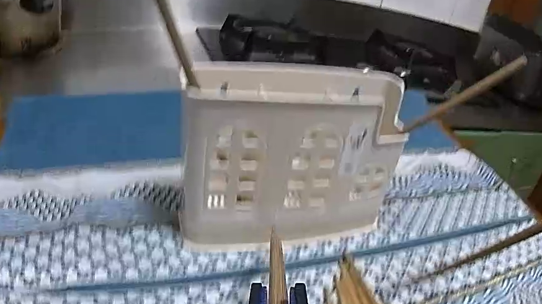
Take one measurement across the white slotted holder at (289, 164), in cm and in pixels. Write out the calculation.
True size ≈ 15.2 cm
Opposite edges: (293, 239), (296, 65)
Apparent size = √((296 − 293)² + (239 − 65)²) = 174 px
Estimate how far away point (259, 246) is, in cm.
33.3
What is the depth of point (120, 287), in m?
0.274
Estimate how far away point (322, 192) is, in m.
0.318
